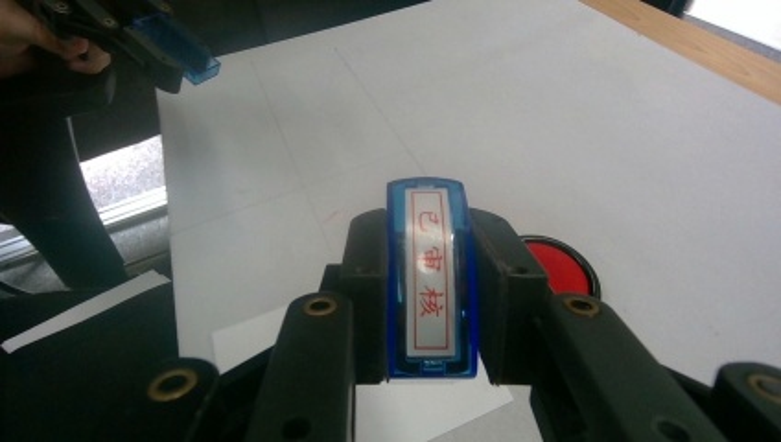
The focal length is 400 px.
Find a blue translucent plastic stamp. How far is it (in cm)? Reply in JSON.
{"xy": [431, 308], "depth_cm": 8.7}
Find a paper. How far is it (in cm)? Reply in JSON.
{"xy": [407, 411], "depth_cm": 21.0}
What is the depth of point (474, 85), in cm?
38.9
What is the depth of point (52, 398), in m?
0.240
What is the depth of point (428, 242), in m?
0.092
